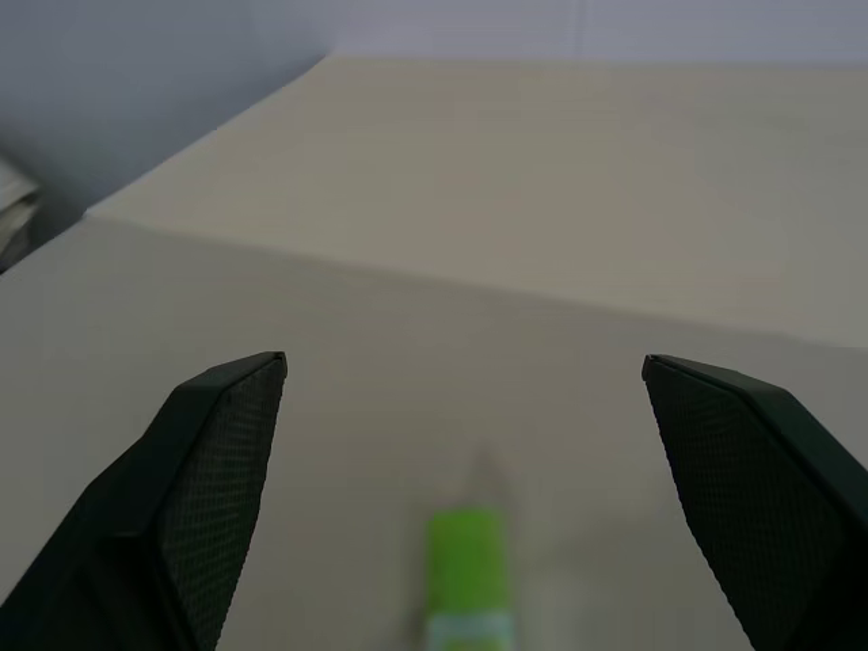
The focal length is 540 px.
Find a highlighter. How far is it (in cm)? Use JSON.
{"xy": [471, 582], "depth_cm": 16.4}
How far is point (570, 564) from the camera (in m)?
0.166
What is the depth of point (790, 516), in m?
0.064
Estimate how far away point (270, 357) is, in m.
0.097
